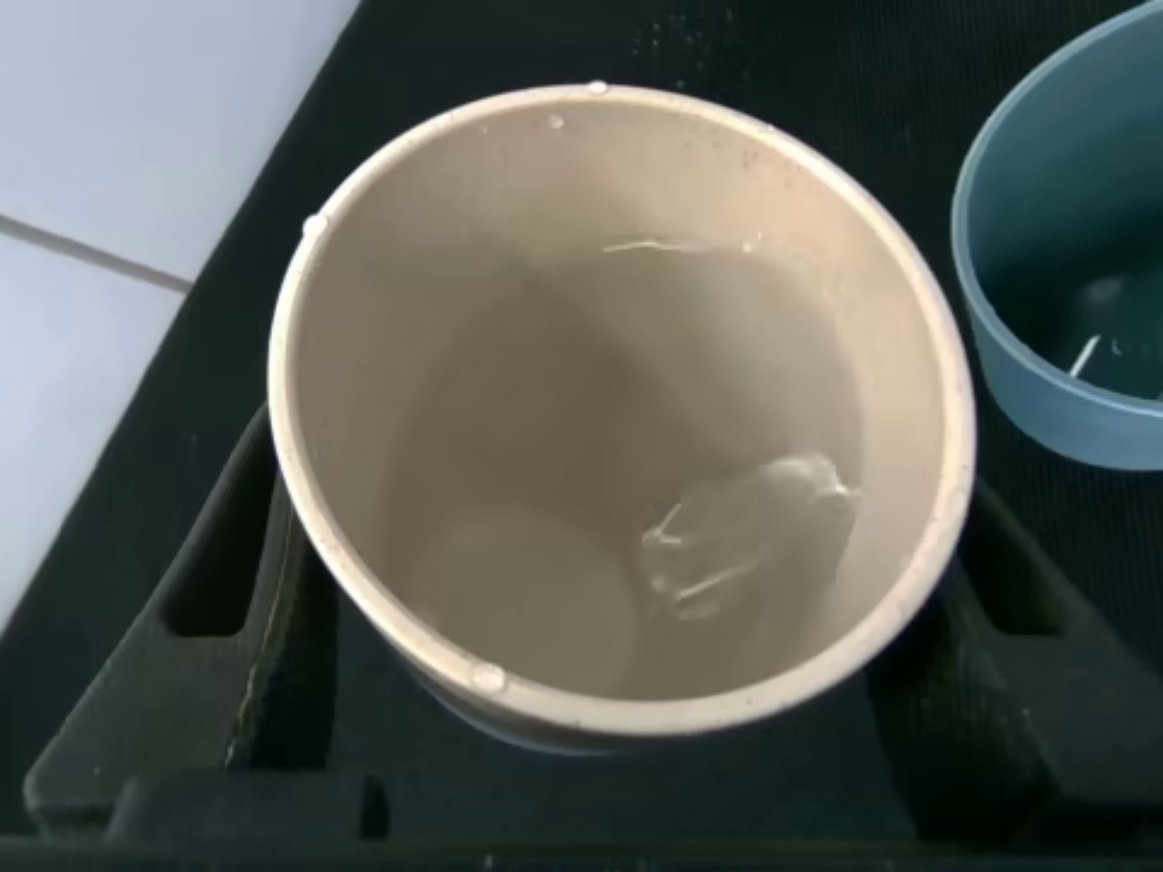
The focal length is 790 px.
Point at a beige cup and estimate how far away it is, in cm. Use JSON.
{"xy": [614, 311], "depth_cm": 12.3}
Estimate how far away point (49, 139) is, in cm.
33.0
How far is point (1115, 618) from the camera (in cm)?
19.0
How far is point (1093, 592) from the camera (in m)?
0.19
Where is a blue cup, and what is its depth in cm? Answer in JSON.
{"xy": [1125, 209], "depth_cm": 17.5}
